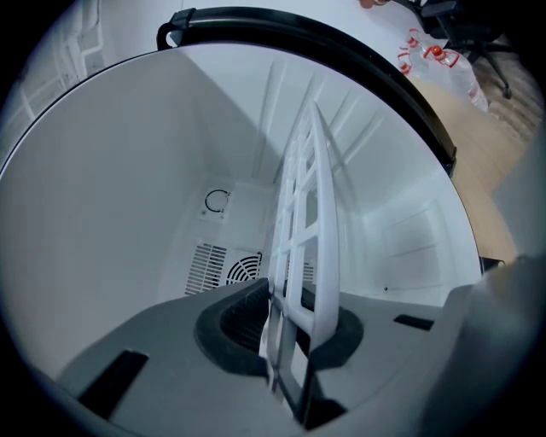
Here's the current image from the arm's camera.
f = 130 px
**Question:** From the viewpoint of this shot, is the surface at <355, 128> under 5.6 centimetres away? (Y/N)
**Answer:** N

**Question:** what is distance of the surface at <390, 254> to the camera
**Answer:** 19.6 centimetres

**Question:** which one is more distant the surface at <218, 117> or the surface at <281, 96>
**Answer:** the surface at <218, 117>

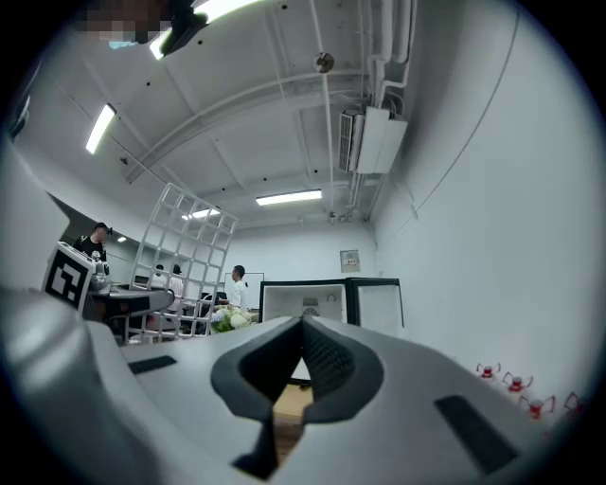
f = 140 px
**Question:** From the viewpoint of this shot, is the surface at <317, 142> under 80 centimetres away? (Y/N)
**Answer:** N

**Question:** what is distance of the surface at <294, 125> to the camera
**Answer:** 183.7 centimetres

**Question:** which one is more distant the surface at <288, 287> or the surface at <346, 163>
**Answer:** the surface at <346, 163>

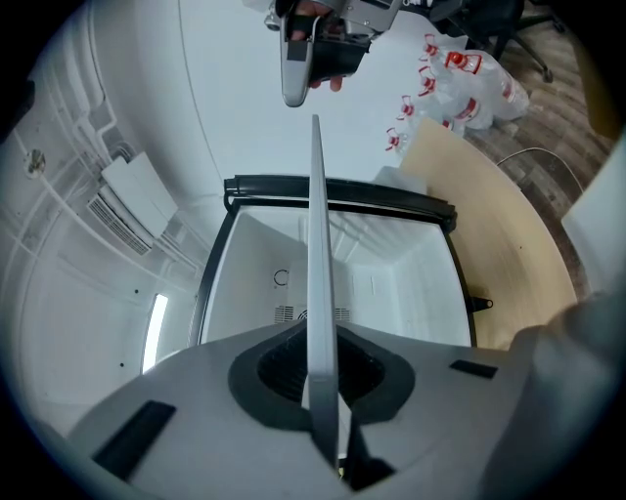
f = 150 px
**Question:** From the viewpoint of this shot, is the surface at <294, 218> under 47 centimetres away? (Y/N)
**Answer:** Y

**Question:** what is distance of the surface at <368, 133> to the camera
**Answer:** 98.1 centimetres

**Question:** which one is more distant the surface at <245, 213> or the surface at <248, 128>
**Answer:** the surface at <248, 128>

